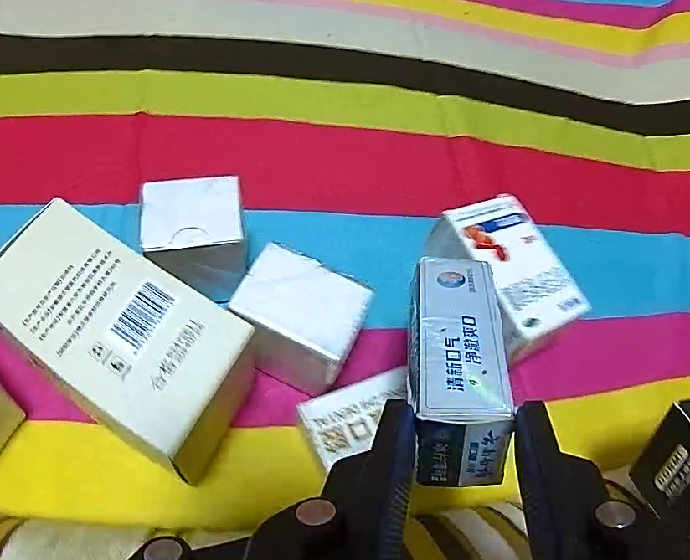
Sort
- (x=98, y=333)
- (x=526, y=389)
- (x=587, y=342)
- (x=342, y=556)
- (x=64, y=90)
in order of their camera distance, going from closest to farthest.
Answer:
1. (x=342, y=556)
2. (x=98, y=333)
3. (x=526, y=389)
4. (x=587, y=342)
5. (x=64, y=90)

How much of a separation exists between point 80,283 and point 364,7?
33.7 cm

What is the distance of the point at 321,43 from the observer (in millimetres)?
342

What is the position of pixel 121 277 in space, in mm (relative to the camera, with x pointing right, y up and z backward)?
(-76, 1, -161)

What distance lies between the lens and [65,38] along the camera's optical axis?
0.30 m

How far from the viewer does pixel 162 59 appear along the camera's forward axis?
30.0cm

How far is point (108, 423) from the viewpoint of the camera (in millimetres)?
155

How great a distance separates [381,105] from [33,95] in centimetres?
22.6

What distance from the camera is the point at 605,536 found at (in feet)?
0.22

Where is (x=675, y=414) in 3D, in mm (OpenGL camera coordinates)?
(108, -46, -142)

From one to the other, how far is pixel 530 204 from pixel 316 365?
18.1cm

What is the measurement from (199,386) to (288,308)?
0.04 m

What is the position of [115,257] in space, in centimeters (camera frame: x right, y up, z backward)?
(-7.9, 0.7, -16.5)

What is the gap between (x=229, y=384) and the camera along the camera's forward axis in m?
0.16

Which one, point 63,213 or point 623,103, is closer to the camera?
point 63,213

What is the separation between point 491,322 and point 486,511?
0.294ft

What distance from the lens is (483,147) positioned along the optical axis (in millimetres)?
312

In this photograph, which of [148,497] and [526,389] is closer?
[148,497]

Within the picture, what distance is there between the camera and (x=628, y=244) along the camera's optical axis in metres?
0.29

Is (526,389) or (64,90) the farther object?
(64,90)

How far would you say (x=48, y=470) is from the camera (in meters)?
0.17

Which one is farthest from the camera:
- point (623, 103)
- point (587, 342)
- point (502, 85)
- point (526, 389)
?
point (623, 103)

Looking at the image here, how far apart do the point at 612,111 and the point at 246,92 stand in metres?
0.30
